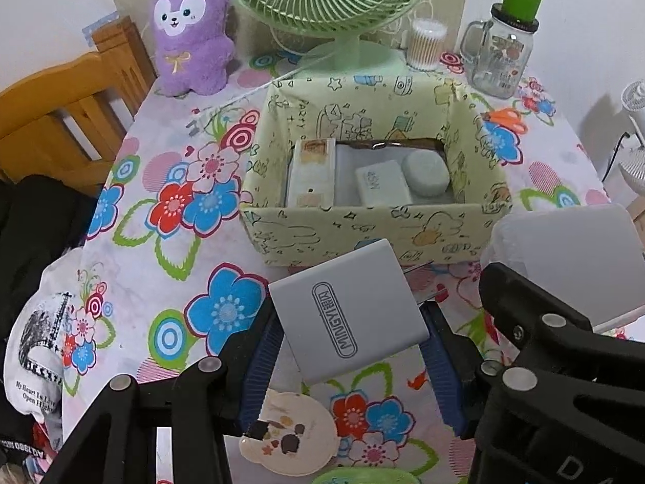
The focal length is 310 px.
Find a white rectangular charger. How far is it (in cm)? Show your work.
Position in the image: (384, 184)
Endpoints: (357, 192), (406, 181)
Span in pixels = √((406 - 357)² + (192 - 181)²) = 50 px
Actual span ≈ 4.7 cm
Depth = focal length × actual span / span in pixels = 310 × 4.7 / 50 = 29.1 cm
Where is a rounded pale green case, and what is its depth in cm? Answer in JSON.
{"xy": [427, 171], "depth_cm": 31.4}
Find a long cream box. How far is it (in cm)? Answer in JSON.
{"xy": [309, 173], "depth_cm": 30.6}
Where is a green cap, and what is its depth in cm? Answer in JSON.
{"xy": [522, 1], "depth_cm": 28.8}
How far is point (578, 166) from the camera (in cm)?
36.3
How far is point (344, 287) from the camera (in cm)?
10.3
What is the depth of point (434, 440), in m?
0.209
